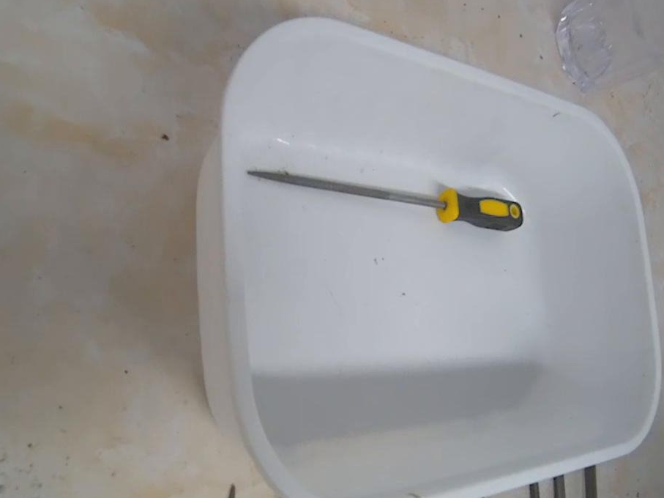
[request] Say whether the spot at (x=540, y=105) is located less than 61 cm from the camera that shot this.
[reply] Yes
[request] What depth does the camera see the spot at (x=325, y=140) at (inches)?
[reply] ~9.6 in
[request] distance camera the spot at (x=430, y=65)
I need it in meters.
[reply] ~0.210 m
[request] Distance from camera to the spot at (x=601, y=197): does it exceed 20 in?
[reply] No
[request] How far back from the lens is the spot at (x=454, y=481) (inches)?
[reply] ~7.5 in
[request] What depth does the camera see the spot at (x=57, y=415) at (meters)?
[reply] ~0.161 m
